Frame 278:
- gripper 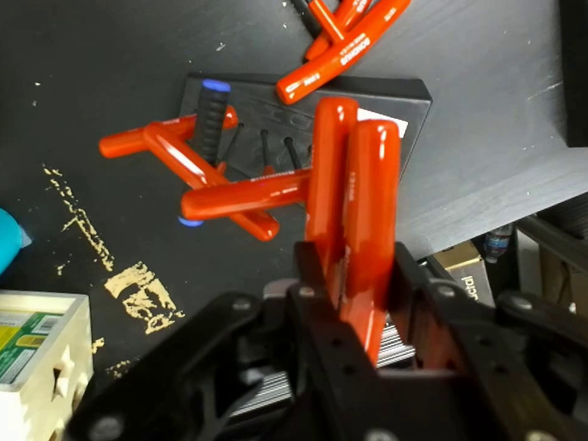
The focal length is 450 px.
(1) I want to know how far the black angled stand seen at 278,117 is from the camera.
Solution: Roughly 15.3 in from the viewpoint.
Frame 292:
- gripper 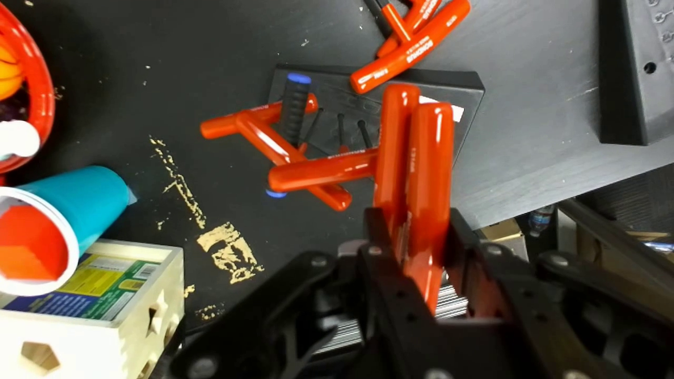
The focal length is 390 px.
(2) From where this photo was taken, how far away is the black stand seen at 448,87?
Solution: Maybe 14.2 in.
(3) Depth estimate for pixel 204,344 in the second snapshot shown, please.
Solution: Roughly 3.4 in from the viewpoint.
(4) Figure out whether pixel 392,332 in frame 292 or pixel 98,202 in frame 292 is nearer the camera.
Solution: Should be pixel 392,332 in frame 292.
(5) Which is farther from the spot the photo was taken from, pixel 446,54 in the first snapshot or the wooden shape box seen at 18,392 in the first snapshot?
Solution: Farther: pixel 446,54 in the first snapshot
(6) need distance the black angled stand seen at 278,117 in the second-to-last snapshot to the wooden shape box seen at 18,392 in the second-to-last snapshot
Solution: About 11.4 in, straight-line.
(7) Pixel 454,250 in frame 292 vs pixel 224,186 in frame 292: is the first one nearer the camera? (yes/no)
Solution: yes
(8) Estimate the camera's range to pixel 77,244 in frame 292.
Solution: 13.0 in or so.
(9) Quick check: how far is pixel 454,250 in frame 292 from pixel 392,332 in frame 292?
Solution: Just about 2.9 in.
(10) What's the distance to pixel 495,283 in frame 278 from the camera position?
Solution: Roughly 55.0 in.
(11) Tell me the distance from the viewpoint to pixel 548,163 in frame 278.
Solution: 17.5 in from the camera.
